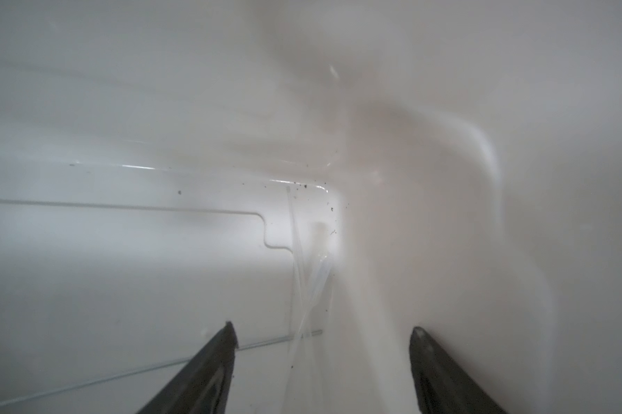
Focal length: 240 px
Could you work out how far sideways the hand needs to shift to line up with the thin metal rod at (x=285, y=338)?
Left by 23 millimetres
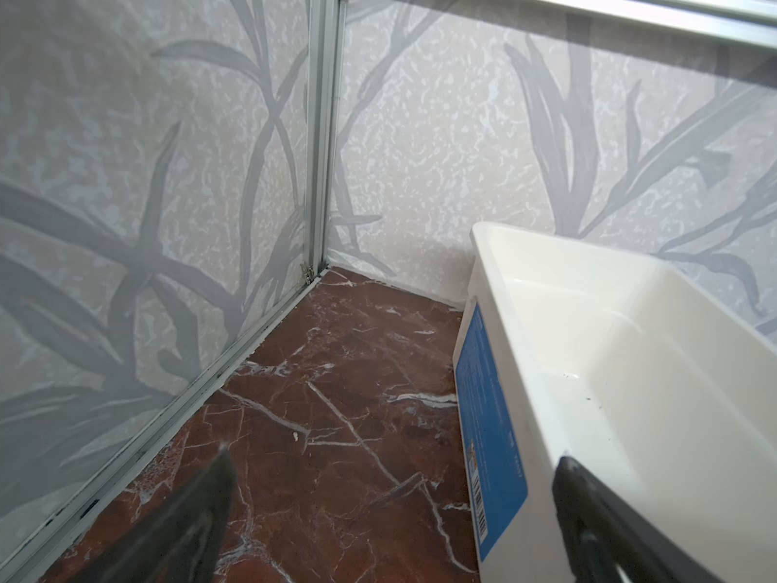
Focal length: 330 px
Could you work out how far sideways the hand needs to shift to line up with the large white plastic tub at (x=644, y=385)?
Right by 280 millimetres
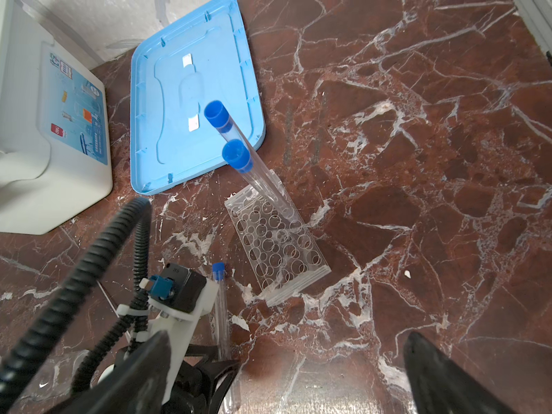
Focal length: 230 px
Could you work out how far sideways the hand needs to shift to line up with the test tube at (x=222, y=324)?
Left by 75 millimetres
